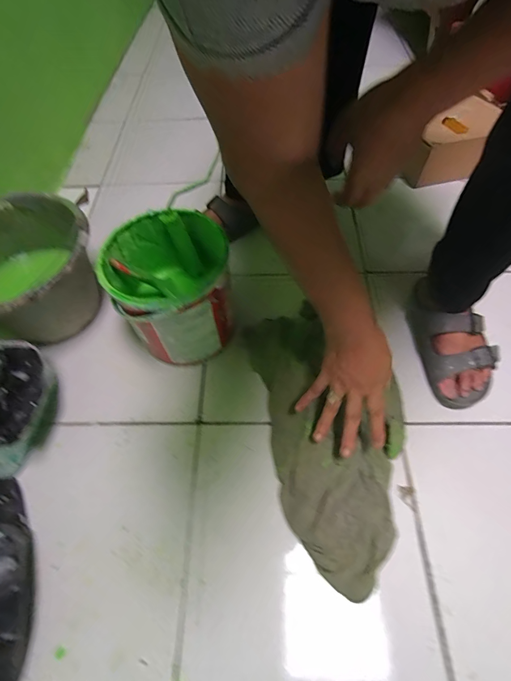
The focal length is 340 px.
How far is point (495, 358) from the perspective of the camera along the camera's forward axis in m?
0.56

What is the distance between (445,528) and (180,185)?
980 millimetres

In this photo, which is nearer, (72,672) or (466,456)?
(72,672)

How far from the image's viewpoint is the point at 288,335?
58.7 centimetres

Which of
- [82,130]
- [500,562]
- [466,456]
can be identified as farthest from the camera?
[82,130]

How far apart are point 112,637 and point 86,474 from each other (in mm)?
206

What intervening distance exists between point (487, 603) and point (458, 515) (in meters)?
0.12

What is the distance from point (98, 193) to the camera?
0.89 m

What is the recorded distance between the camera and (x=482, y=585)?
502 millimetres

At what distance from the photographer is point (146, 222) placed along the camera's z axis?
21.22 inches

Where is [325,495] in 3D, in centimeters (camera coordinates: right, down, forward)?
(9.4, 20.8, 46.2)

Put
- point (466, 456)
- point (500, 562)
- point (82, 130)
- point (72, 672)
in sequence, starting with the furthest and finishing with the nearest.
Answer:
point (82, 130) → point (466, 456) → point (500, 562) → point (72, 672)

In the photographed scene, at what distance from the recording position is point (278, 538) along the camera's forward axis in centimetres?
47.9

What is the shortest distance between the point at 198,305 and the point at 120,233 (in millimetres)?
180

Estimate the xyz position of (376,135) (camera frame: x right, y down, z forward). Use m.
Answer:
(0.119, -0.201, 0.339)

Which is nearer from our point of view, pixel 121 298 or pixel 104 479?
pixel 121 298

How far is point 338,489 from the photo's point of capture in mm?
467

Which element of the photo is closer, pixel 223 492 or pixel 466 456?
pixel 223 492

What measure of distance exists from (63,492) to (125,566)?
5.55 inches

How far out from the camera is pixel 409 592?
42.9 cm

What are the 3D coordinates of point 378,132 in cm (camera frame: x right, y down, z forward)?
(12.0, -20.3, 33.7)

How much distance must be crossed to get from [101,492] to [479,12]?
0.67 m

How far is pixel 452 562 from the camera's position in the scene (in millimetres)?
535
